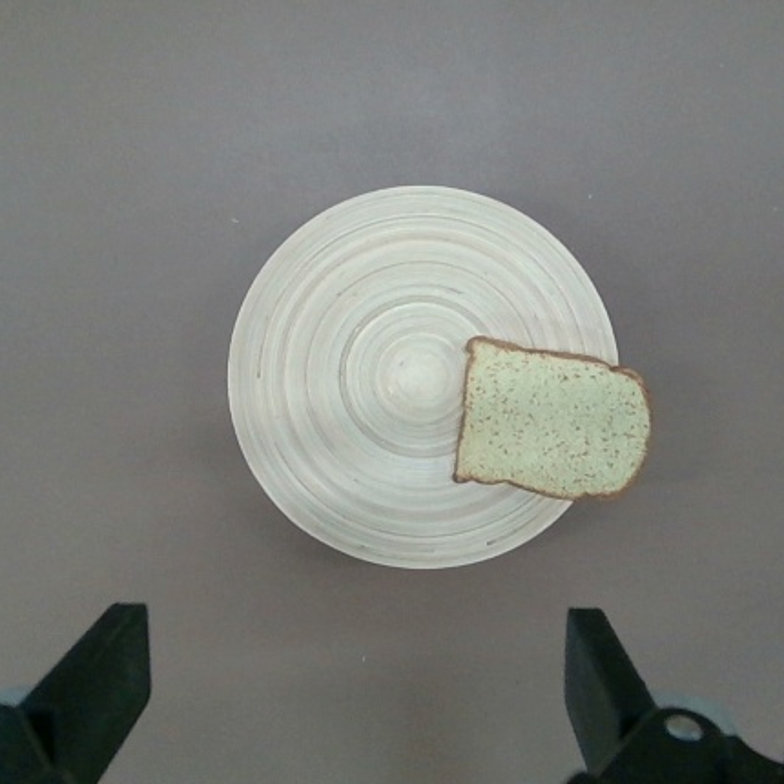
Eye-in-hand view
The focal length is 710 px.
Query: sideways move needed to align with the bread at pixel 555,423?
a. right by 4.8in
b. left by 4.8in
Result: a. right by 4.8in
Query: Approach-axis distance from fingertips to the bread at pixel 555,423, please.
a. 14.4in
b. 24.5in
Result: a. 14.4in
Query: Is the plate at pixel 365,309 less than 30in from where the fingers end?
a. Yes
b. No
Result: a. Yes
